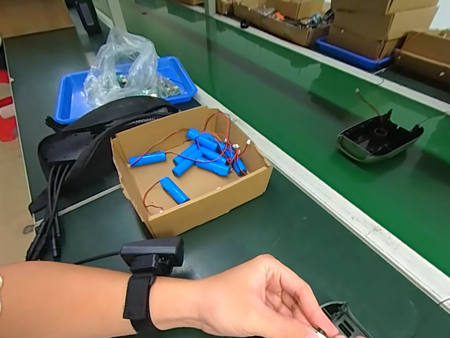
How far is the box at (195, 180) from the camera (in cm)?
43.5
